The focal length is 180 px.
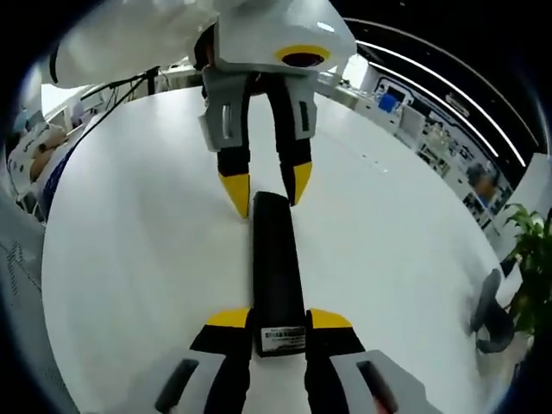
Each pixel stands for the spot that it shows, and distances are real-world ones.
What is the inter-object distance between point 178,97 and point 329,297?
65.8 centimetres

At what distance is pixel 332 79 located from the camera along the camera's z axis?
1.842m

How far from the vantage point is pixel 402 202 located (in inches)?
11.38

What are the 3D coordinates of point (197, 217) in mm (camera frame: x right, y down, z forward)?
(-80, -5, 169)

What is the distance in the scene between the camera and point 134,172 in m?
0.188

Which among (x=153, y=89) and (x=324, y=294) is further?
(x=153, y=89)

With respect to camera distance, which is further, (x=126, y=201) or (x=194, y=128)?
(x=194, y=128)

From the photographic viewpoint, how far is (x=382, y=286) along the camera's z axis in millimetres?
165

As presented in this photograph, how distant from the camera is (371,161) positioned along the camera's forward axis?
36.5cm

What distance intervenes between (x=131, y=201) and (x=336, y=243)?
23.8 cm

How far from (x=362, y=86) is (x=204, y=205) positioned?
608.5 centimetres

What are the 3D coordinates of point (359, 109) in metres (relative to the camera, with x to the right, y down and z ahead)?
(1.099, -1.522, 1.943)

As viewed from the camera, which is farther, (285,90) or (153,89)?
(153,89)

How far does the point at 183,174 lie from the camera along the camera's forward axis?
20.2cm

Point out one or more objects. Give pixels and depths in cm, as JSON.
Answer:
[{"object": "remote", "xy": [274, 258], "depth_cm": 13.7}, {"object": "white table", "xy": [129, 224], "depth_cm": 14.2}]

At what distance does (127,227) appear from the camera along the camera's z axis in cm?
13.9

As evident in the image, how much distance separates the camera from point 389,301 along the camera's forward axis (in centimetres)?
15.5

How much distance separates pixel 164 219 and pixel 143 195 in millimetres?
52
